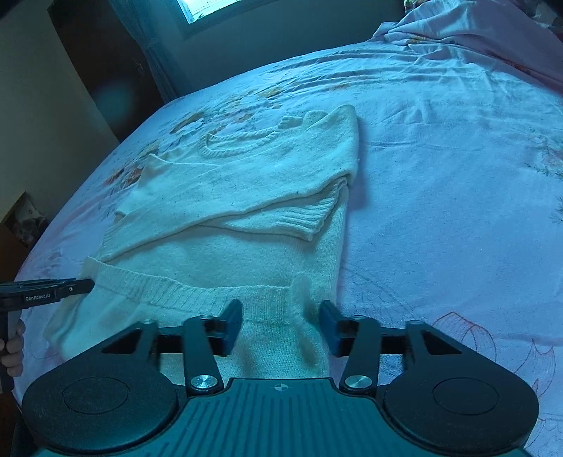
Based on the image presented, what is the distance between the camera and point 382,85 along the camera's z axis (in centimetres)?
38.4

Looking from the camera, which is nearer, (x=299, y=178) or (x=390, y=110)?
(x=299, y=178)

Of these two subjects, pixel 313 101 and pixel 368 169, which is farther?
pixel 313 101

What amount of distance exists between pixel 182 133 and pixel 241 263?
51.6 cm

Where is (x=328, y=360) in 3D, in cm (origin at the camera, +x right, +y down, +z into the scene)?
(2.5, 6.3, 12.9)

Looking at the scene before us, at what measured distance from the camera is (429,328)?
79 millimetres

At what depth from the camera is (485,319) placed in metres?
0.12

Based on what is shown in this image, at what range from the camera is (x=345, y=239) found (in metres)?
0.20

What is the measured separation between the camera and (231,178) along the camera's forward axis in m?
0.32

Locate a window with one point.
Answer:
(210, 8)

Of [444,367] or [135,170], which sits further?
[135,170]

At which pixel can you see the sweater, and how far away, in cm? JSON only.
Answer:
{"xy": [247, 182], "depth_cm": 30.0}

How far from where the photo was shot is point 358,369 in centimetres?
6.2

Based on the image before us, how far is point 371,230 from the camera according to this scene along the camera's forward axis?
195 mm

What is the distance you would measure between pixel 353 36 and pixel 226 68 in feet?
3.12

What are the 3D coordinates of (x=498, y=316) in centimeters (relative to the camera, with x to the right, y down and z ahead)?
(13.2, 4.5, 11.4)

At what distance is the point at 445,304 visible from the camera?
136mm

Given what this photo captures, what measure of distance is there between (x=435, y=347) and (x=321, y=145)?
0.28 m

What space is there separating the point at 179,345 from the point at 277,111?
0.47 m
